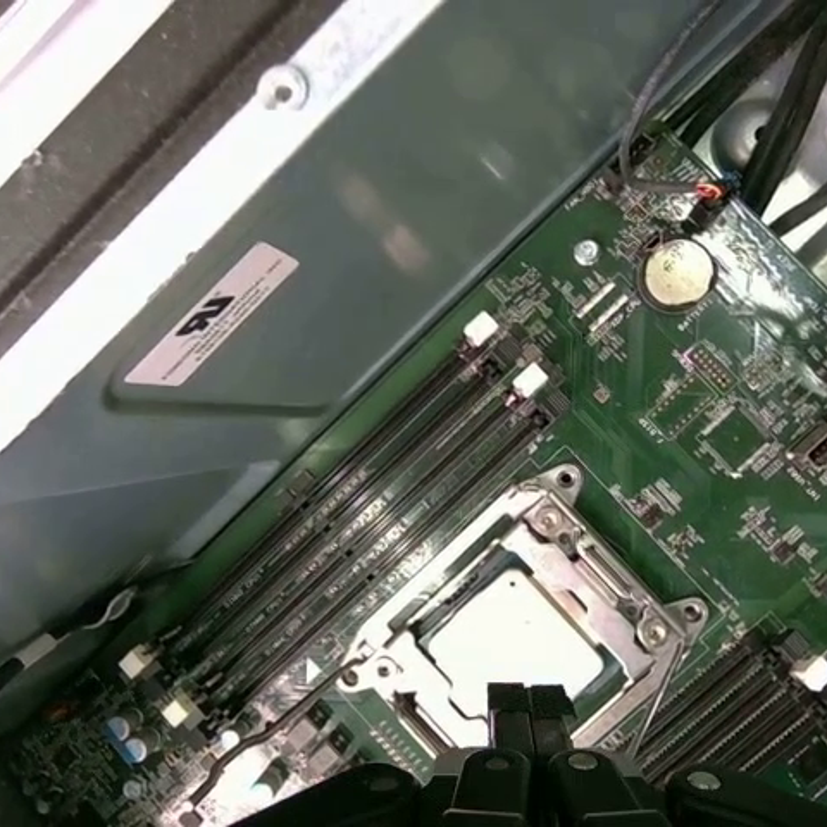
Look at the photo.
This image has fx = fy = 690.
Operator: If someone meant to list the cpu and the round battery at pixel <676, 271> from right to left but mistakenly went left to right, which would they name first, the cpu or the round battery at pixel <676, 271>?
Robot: the cpu
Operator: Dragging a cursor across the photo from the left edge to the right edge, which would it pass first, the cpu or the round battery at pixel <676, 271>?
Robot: the cpu
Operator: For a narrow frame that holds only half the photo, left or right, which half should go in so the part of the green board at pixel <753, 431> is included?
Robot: right
